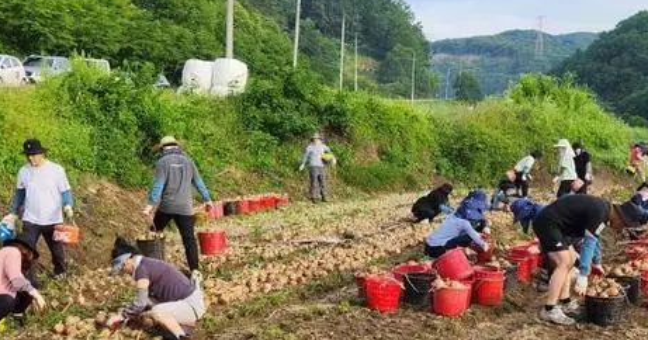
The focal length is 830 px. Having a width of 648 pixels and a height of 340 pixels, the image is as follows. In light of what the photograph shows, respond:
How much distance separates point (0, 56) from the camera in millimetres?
24117

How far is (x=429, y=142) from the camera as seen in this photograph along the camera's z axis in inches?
1115

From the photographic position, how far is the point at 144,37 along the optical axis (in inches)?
1754

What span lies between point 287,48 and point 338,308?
65.3 m

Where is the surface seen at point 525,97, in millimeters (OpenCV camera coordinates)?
(8141, -2929, 33715)

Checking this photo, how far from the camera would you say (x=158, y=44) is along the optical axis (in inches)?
1780

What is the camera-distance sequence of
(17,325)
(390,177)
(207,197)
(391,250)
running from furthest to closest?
1. (390,177)
2. (391,250)
3. (207,197)
4. (17,325)

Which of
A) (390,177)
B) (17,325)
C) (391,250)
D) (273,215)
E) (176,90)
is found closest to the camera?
(17,325)

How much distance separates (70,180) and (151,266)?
7392 millimetres

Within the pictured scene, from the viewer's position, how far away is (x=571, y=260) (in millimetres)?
8544

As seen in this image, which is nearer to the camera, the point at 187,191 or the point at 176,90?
the point at 187,191

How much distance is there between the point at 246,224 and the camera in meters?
15.9

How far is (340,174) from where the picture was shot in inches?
957

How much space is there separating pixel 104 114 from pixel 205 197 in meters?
7.67

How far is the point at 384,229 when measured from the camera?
14768 mm

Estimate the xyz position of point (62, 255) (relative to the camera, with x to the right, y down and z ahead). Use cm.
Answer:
(-294, 96, 928)

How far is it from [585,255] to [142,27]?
3867 cm

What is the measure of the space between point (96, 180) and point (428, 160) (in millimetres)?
15240

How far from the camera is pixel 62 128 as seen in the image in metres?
14.7

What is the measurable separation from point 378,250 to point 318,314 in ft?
13.0

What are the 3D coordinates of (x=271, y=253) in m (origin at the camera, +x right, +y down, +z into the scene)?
(-0.76, 1.22, 12.02)

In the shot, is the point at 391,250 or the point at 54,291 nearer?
the point at 54,291

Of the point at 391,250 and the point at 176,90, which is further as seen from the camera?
the point at 176,90
